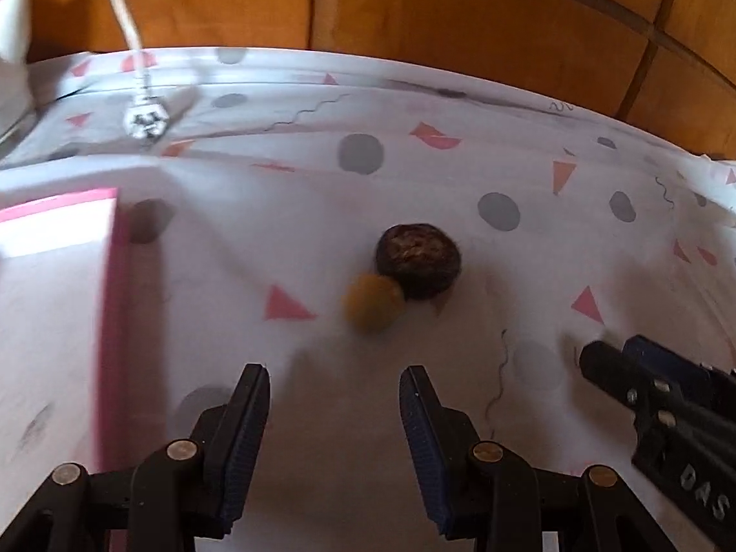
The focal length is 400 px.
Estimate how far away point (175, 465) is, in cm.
7.0
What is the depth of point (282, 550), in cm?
11.1
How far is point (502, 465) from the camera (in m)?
0.07
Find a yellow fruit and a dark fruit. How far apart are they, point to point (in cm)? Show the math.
Yellow fruit: at (372, 299), depth ≈ 16.7 cm
Dark fruit: at (418, 259), depth ≈ 18.5 cm
Offset across the image ≈ 2.9 cm
Depth offset = 18.5 - 16.7 = 1.8 cm
Distance = √(offset across the image² + depth offset²) = √(2.9² + 1.8²) = 3.4 cm
